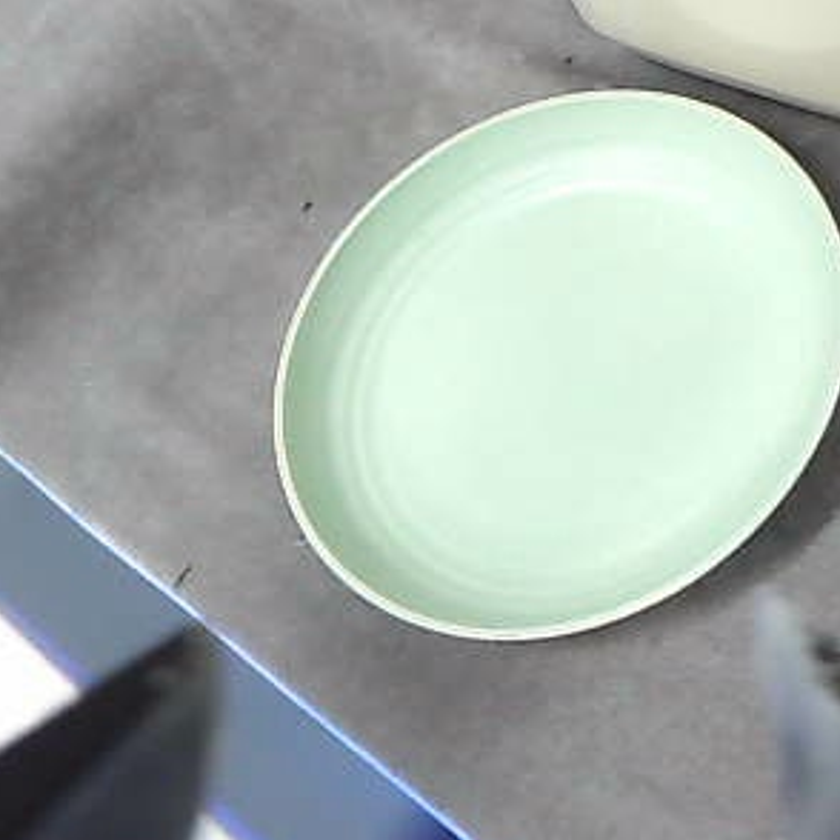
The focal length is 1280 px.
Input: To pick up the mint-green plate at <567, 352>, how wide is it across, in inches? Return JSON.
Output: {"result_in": 7.7}
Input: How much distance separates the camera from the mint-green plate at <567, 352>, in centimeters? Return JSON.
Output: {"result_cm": 43.6}
